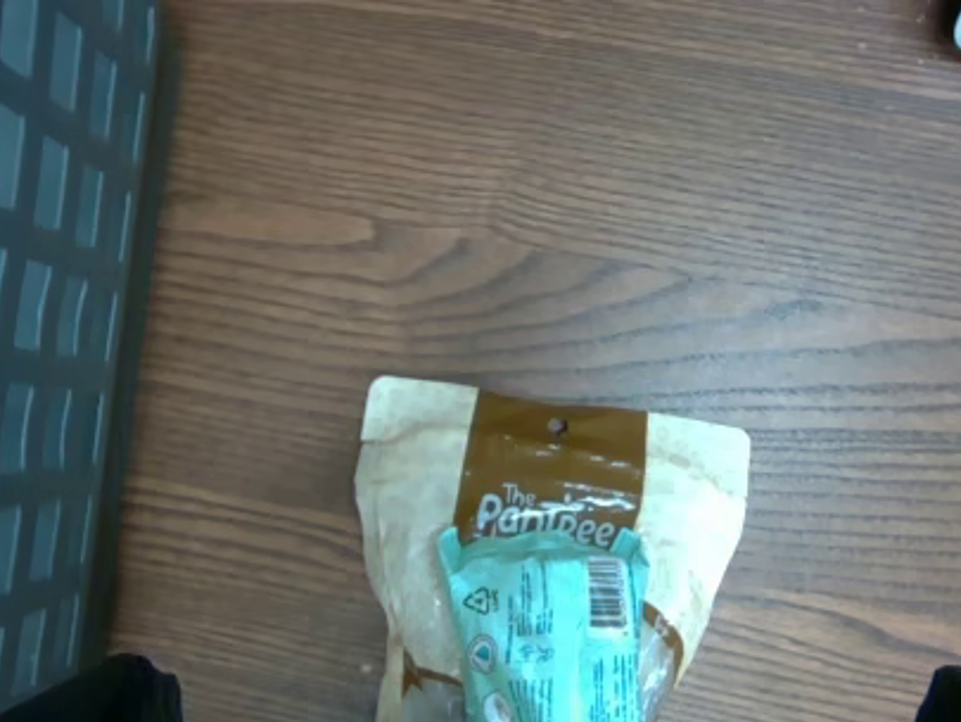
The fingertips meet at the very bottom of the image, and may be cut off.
- the barcode sideways correction (m): right: 0.025
- fingertip approach offset of the teal packet @ column 544, row 590 (m): 0.144
